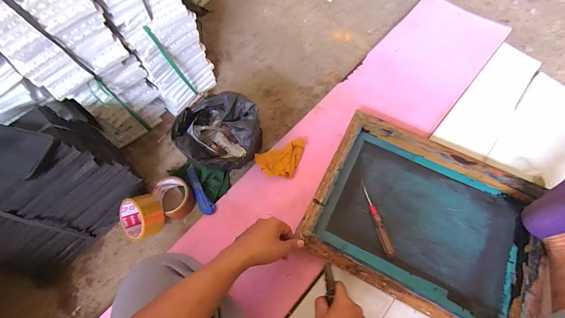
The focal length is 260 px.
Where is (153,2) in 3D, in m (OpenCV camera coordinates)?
(-0.253, -0.305, 0.519)

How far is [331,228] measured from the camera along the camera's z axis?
0.611 m

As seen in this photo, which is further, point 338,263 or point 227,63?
point 227,63

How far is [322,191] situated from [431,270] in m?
0.273

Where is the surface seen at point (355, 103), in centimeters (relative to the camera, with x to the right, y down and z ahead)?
(19.3, -14.7, 69.8)

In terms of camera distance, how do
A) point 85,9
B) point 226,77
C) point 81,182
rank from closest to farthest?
point 85,9, point 81,182, point 226,77

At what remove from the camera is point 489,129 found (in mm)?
661

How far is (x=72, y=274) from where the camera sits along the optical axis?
557 mm

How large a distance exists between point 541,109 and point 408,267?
1.755 ft

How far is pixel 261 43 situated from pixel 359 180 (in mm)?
518

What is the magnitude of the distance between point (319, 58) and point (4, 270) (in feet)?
2.790

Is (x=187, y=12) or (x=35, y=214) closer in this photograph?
(x=35, y=214)

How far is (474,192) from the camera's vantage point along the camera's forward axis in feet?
1.990

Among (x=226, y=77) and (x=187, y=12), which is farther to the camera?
(x=226, y=77)

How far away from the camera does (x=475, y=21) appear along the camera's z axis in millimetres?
777

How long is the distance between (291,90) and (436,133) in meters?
0.393

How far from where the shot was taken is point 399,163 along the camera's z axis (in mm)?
644

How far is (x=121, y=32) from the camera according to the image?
0.512 m

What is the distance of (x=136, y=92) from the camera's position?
0.614m

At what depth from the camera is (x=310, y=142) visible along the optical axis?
66.1 centimetres

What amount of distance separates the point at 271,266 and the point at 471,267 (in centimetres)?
41.2

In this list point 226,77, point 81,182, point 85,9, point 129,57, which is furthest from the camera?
point 226,77

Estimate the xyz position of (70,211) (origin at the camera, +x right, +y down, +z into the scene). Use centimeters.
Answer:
(-40.9, 10.1, 51.1)
